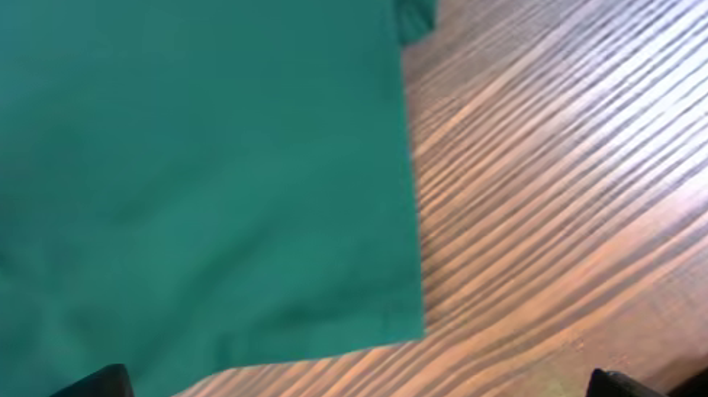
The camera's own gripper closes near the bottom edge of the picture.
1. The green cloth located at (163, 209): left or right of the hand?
Left
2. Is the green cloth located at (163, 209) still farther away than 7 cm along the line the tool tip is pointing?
Yes
